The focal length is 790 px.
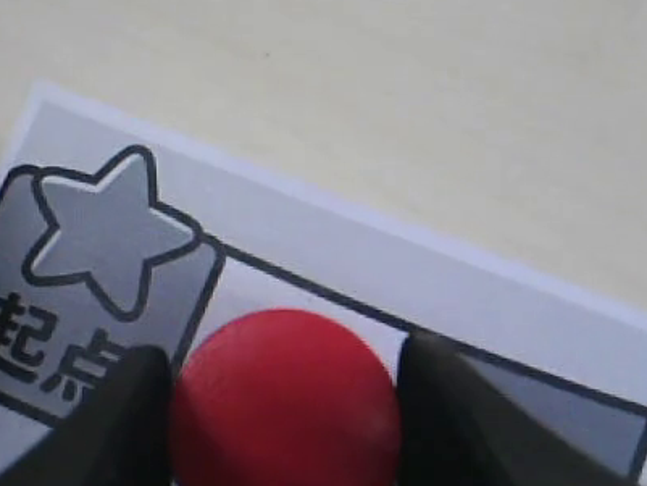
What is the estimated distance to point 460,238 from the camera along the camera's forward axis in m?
0.173

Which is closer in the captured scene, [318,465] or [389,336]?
[318,465]

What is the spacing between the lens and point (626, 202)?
175mm

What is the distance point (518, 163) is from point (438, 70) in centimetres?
2.7

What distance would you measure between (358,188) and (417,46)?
0.035 metres

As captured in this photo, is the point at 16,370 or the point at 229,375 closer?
the point at 229,375

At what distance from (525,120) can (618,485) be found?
4.41 inches

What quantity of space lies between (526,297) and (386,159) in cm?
4.1

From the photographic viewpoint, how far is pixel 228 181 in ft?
0.571

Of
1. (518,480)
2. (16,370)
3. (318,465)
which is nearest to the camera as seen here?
(518,480)

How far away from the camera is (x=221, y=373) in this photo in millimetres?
114

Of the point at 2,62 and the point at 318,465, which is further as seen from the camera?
the point at 2,62

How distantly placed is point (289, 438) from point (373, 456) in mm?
12

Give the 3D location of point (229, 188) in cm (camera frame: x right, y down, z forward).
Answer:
(-2.1, -1.2, 17.4)

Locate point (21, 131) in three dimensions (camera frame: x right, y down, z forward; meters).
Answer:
(-0.068, -0.025, 0.175)

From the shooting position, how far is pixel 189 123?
176 mm

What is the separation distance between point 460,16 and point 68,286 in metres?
0.106

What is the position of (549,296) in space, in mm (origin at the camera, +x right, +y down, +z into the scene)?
(47, 11, 171)

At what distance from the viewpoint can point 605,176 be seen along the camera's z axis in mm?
176

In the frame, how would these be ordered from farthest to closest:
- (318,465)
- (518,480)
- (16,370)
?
(16,370) > (318,465) > (518,480)

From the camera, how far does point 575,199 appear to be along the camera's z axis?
0.575 feet

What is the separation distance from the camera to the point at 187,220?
0.566ft

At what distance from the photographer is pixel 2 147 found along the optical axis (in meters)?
0.174
